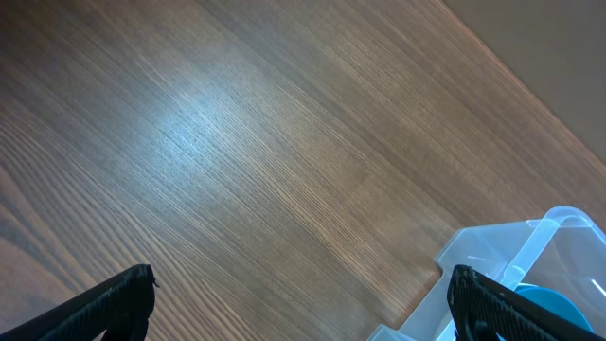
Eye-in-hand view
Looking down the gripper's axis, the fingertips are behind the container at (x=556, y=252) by 17.6 cm.
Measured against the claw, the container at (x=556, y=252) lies right.
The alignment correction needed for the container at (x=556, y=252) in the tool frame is 26.2 cm right and 14.2 cm down.
